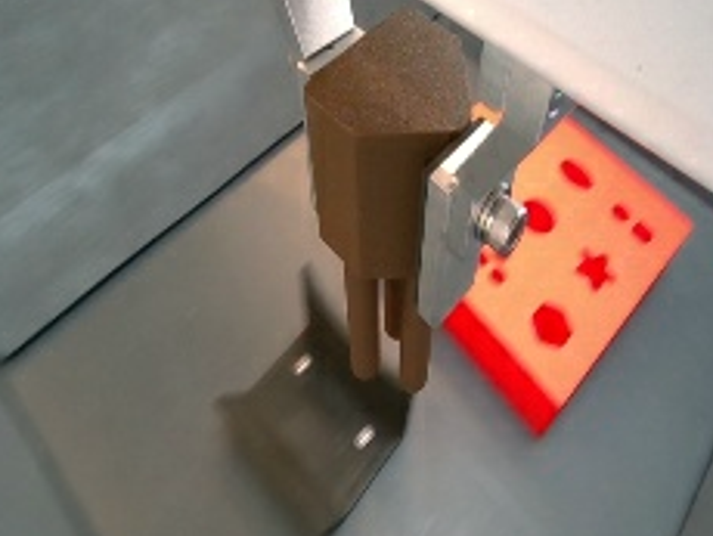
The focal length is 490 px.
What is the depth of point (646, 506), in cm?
41.1
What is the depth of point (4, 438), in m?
0.389
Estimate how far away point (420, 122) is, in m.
0.112
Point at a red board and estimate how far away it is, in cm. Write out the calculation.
Location: (537, 320)
Opposite edges: (484, 366), (628, 168)
Apparent size = √((628 − 484)² + (366 − 168)²) = 245 px
Actual size ≈ 23.6 cm
Distance from the camera = focal length × actual size / apparent size = 490 × 23.6 / 245 = 47.2 cm
